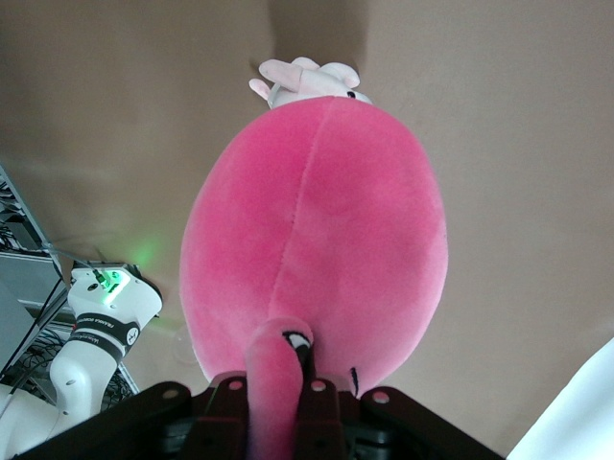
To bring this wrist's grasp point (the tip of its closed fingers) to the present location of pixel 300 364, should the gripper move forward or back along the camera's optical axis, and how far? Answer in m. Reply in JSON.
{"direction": "back", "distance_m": 0.036}

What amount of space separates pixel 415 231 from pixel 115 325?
749mm

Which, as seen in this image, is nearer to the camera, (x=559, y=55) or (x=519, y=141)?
(x=559, y=55)

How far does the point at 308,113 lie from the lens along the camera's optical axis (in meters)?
0.19

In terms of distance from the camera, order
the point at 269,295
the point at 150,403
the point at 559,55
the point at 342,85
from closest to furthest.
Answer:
the point at 150,403, the point at 269,295, the point at 342,85, the point at 559,55

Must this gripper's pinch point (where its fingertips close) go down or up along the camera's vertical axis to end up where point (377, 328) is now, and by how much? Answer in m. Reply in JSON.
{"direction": "up", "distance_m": 0.021}

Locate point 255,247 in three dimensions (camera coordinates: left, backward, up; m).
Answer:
(0.024, -0.166, -0.006)

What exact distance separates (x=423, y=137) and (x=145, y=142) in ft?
1.45

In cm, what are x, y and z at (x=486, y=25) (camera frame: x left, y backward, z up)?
(-20.1, -41.9, 23.8)

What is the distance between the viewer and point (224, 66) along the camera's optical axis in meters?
0.50

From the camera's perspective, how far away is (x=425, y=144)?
525 millimetres

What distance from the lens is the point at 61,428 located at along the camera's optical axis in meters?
0.65

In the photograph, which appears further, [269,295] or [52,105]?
[52,105]

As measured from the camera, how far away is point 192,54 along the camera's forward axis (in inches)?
19.75

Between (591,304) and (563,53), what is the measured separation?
1.470 ft

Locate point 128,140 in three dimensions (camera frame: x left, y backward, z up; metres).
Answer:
(0.302, -0.614, 0.156)

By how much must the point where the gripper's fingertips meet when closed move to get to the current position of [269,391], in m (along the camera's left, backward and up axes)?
(0.002, 0.057, 0.017)

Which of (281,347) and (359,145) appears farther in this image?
(359,145)

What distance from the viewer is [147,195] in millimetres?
680

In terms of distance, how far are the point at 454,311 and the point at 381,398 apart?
673 mm

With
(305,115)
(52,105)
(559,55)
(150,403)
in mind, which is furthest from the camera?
(52,105)

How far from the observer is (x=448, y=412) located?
3.125ft

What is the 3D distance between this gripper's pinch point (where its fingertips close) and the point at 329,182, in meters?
0.09

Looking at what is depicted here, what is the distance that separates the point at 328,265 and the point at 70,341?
2.436 feet

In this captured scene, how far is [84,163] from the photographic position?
664 millimetres

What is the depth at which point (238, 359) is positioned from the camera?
0.16 m

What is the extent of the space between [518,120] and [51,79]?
2.244 feet
